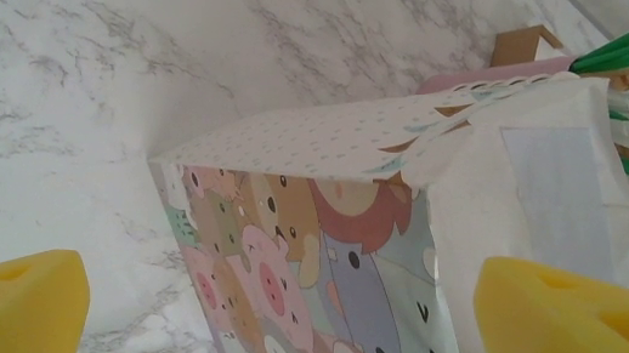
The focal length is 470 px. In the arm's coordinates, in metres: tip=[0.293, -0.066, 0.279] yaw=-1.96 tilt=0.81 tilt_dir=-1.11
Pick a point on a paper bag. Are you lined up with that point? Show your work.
Paper bag: at (310, 239)
Where the gripper would land if lowered vertically: (58, 194)
Error right in the image ≈ 0.058 m
Error up in the image ≈ -0.005 m
Image right, in the arm's axes = (cos(yaw), sin(yaw)) = (cos(-1.96), sin(-1.96)) = (-0.379, -0.925)
Image up, in the arm's axes = (-sin(yaw), cos(yaw)) = (0.925, -0.379)
Move = error right × image right + error up × image up = 0.058 × (-0.379, -0.925) + (-0.005) × (0.925, -0.379) = (-0.027, -0.052) m
Goal = tip + move = (0.293, -0.066) + (-0.027, -0.052) = (0.266, -0.118) m
Distance to move = √((-0.027)² + (-0.052)²) = 0.059 m
Lined up (within 0.02 m)? 0.059 ≥ 0.02, so no
